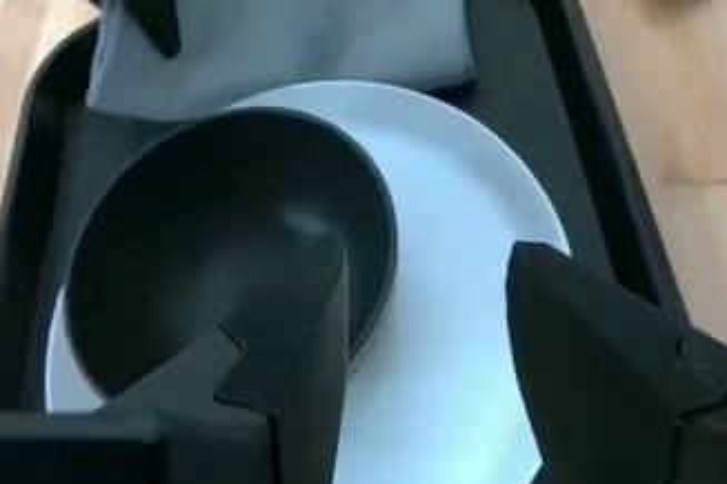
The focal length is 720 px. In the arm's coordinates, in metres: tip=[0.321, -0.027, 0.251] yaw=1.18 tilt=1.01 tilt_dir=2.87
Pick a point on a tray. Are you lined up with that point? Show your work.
Tray: at (541, 98)
Spot straight below the gripper: below the image
Gap right in the image ≈ 0.048 m
Gap up in the image ≈ 0.216 m
Image right, in the arm's axes = (cos(yaw), sin(yaw)) = (cos(1.18), sin(1.18)) = (0.381, 0.925)
Image up, in the arm's axes = (-sin(yaw), cos(yaw)) = (-0.925, 0.381)
Move = gap right * image right + gap up * image up = 0.048 * (0.381, 0.925) + 0.216 * (-0.925, 0.381) = (-0.182, 0.127) m
New position = tip + move = (0.321, -0.027) + (-0.182, 0.127) = (0.139, 0.100) m
Length of the move = sqrt((-0.182)^2 + 0.127^2) = 0.222 m
Lined up (within 0.02 m)? 0.222 >= 0.02, so no
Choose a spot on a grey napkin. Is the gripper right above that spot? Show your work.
Grey napkin: at (323, 7)
Spot straight below the gripper: below the image
Gap right in the image ≈ -0.076 m
Gap up in the image ≈ 0.295 m
Image right, in the arm's axes = (cos(yaw), sin(yaw)) = (cos(1.18), sin(1.18)) = (0.381, 0.925)
Image up, in the arm's axes = (-sin(yaw), cos(yaw)) = (-0.925, 0.381)
Move = gap right * image right + gap up * image up = -0.076 * (0.381, 0.925) + 0.295 * (-0.925, 0.381) = (-0.302, 0.042) m
New position = tip + move = (0.321, -0.027) + (-0.302, 0.042) = (0.019, 0.015) m
Length of the move = sqrt((-0.302)^2 + 0.042^2) = 0.305 m
Lined up (within 0.02 m)? 0.305 >= 0.02, so no
